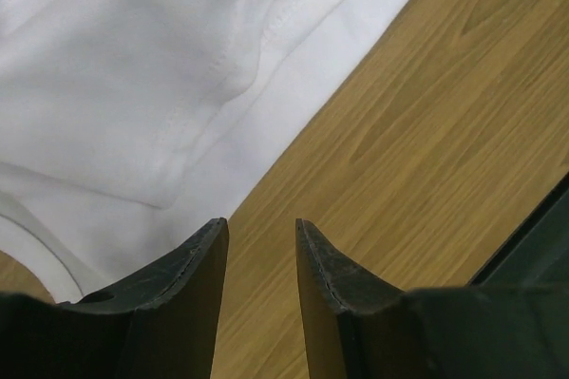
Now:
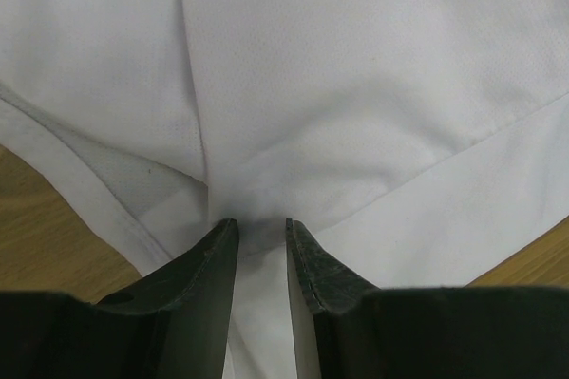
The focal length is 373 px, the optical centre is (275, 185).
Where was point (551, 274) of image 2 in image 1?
[401, 102]
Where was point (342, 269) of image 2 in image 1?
on the gripper
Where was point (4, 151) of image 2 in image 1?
out of view
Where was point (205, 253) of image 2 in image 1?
on the gripper
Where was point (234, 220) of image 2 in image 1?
on the gripper
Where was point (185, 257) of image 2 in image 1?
on the gripper
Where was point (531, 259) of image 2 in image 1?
[366, 88]
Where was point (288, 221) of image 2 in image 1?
on the gripper
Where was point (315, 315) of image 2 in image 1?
on the gripper
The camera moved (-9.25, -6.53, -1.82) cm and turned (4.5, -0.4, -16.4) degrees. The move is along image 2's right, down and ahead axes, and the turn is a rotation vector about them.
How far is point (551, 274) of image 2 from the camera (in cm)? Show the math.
Match in image 1: (401, 102)
Lens distortion: small
Corrected for the turn = (401, 102) rotated by (-4.5, 0.4, 16.4) degrees = (417, 170)
Shift in x = 417 - 551 = -134 px
Pixels from centre = 417 - 275 = 142 px
Depth = (focal length * move right - pixels from centre * move ahead) / shift = (373 * (-9.25) - 142 * (-1.82)) / (-134) = (-3450.25 - (-258.44)) / (-134) = -3191.81 / (-134) = 23.8 cm
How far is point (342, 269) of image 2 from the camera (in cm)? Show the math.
Match in image 1: it moves with the camera, so can't triangulate
Estimated depth: about 9.2 cm
